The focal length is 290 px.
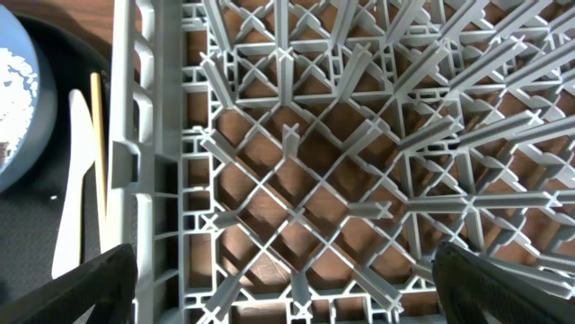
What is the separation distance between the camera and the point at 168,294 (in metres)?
0.243

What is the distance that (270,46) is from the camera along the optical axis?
277 mm

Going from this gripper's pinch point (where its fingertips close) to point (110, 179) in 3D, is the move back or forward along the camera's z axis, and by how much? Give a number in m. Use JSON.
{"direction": "forward", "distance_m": 0.080}

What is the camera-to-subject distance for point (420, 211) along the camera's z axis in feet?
0.777

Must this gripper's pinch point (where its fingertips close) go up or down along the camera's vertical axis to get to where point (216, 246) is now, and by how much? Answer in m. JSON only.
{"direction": "down", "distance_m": 0.040}

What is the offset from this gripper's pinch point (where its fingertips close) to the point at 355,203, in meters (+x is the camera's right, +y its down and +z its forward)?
(0.056, -0.001, 0.136)

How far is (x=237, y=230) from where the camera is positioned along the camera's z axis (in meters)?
0.265

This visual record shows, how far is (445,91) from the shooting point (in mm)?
272

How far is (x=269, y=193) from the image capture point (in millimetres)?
257

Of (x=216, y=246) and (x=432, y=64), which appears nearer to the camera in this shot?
(x=432, y=64)

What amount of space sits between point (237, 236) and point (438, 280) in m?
0.199

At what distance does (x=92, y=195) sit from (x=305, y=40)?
0.245 metres

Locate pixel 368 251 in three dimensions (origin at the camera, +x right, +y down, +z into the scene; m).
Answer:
(0.076, 0.082, 0.263)

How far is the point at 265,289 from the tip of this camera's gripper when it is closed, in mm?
182

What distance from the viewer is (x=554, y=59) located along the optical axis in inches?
8.85

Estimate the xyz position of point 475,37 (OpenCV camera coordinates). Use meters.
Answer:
(0.186, -0.120, 0.281)

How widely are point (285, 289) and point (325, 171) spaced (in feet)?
0.358

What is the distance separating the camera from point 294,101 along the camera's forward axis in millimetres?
272

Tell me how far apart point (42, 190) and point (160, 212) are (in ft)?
0.428

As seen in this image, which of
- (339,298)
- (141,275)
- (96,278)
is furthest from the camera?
(339,298)

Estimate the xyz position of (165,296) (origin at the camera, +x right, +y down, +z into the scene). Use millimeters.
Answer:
(-98, 112, 238)

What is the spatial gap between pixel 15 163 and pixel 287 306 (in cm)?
24.9

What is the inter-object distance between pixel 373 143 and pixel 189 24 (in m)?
0.211

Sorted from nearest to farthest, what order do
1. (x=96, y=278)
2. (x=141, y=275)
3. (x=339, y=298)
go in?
(x=96, y=278), (x=141, y=275), (x=339, y=298)

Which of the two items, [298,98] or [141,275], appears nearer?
[141,275]

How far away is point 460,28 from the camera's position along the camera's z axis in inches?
10.36

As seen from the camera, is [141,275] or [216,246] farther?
[216,246]
